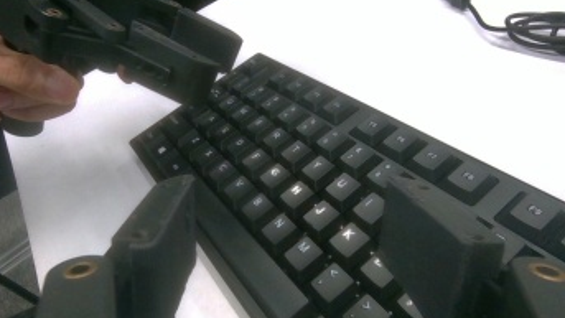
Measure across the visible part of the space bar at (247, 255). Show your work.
Actual span: about 1.6 cm
Opposite edges: (233, 268), (260, 246)
Span in pixels = sqrt((260 - 233)^2 + (268 - 246)^2) = 35 px
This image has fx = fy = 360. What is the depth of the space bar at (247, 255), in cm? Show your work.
Distance = focal length * actual span / span in pixels = 360 * 1.6 / 35 = 16.5 cm
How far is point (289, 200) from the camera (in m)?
0.18
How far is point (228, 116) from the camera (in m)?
0.25
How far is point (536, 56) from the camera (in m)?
0.23
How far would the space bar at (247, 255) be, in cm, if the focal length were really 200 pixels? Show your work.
Distance = focal length * actual span / span in pixels = 200 * 1.6 / 35 = 9.1 cm
